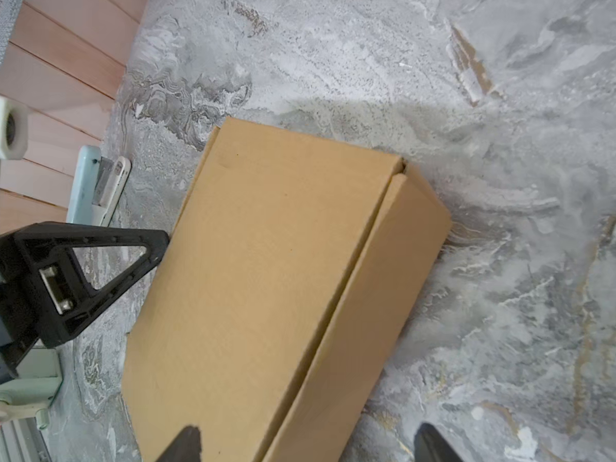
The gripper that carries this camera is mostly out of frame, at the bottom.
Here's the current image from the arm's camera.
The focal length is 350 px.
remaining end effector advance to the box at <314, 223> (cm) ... 6.6
